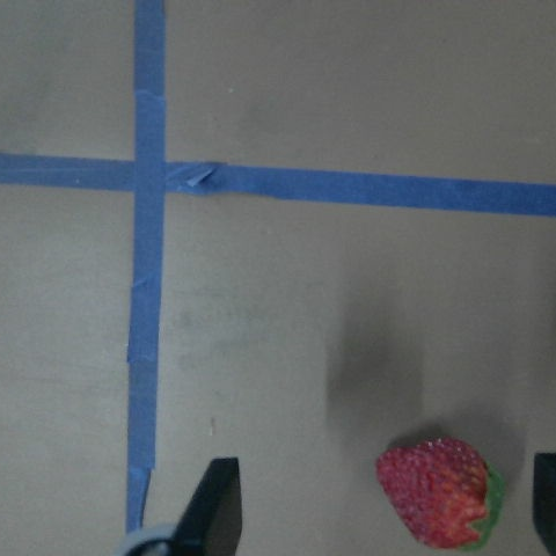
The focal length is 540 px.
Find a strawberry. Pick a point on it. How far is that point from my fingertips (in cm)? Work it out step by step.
Where the fingertips would meet: at (384, 473), depth ≈ 16.0 cm
Strawberry: at (446, 492), depth ≈ 15.7 cm
Forward = object depth − fingertip depth = 15.7 − 16.0 = -0.3 cm
Right of the fingertips ≈ 1.8 cm
Down from the fingertips ≈ 0.4 cm
Straight-line distance = √(forward² + right² + down²) = √((-0.3)² + 1.8² + 0.4²) = 1.9 cm
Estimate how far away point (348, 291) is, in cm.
17.8
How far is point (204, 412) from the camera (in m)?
0.187
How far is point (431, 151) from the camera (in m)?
0.171
